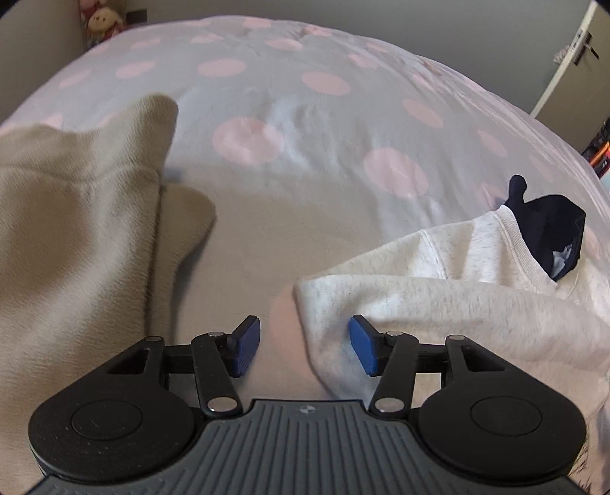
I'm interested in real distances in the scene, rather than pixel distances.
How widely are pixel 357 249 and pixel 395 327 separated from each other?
72 millimetres

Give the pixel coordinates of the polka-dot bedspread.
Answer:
(297, 126)

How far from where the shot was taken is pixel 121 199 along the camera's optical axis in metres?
0.128

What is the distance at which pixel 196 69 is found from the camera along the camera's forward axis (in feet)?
1.095

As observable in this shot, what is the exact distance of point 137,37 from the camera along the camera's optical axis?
1.434 feet

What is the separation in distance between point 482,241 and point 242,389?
0.228 metres

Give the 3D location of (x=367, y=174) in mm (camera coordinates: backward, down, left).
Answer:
(-264, -75, -59)

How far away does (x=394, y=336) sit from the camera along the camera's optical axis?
10.1cm

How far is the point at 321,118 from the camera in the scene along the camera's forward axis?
0.301 m

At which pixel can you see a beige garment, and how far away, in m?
(76, 244), 0.119 m

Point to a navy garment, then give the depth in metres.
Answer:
(549, 236), 0.236 metres

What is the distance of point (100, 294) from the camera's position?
0.102m

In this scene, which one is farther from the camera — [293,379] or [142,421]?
[293,379]

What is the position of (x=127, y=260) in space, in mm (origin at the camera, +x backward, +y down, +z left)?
(-114, 3, 83)

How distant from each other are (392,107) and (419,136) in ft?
0.218

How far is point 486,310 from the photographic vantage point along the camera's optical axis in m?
0.174

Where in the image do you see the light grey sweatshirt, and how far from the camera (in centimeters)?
(458, 305), 17.2 centimeters

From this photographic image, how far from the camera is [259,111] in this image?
0.944 feet

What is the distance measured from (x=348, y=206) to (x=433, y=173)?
13.3 centimetres

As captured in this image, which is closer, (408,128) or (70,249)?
(70,249)

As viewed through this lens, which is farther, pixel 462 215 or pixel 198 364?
pixel 462 215
